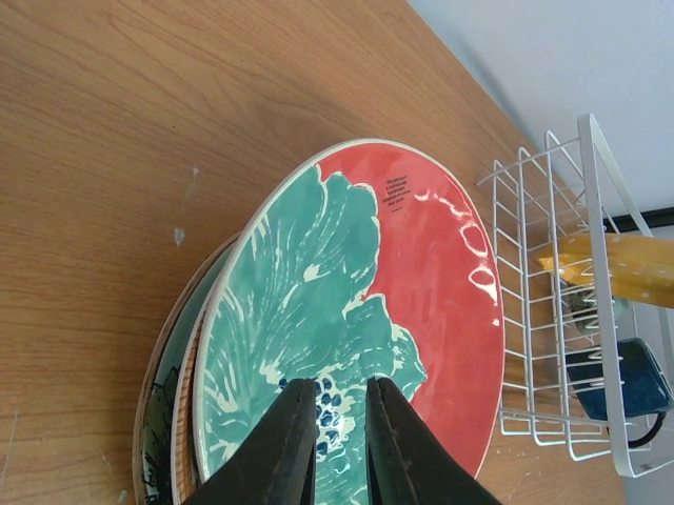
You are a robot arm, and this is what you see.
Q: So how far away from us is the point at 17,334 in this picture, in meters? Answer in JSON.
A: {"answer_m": 0.141}
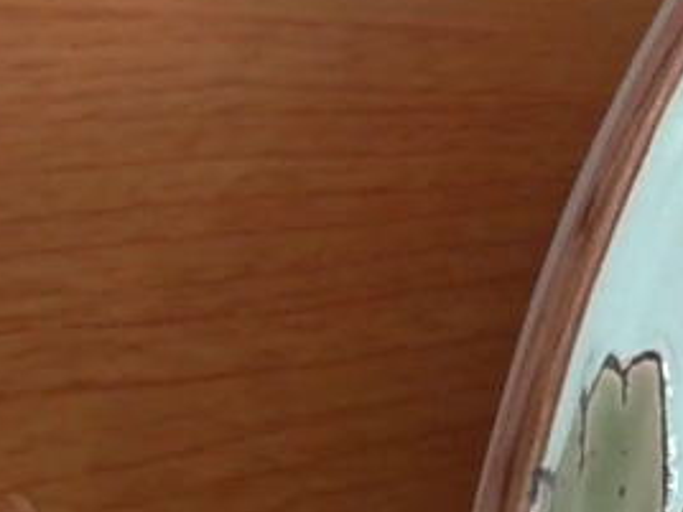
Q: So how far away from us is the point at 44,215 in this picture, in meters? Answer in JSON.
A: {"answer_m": 0.094}
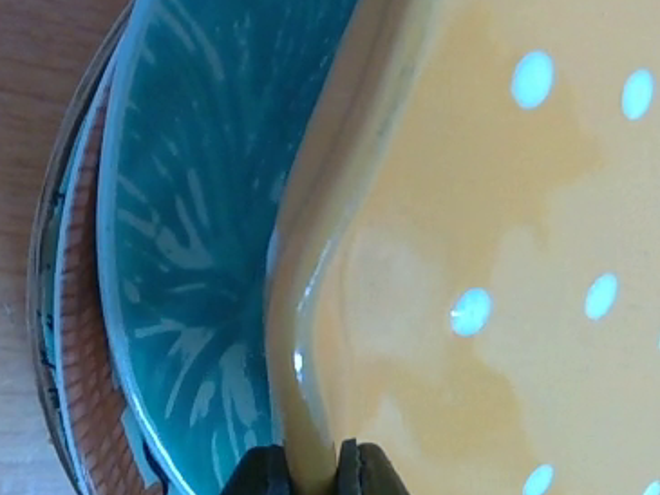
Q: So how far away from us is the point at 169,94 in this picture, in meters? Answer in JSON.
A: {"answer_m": 0.110}
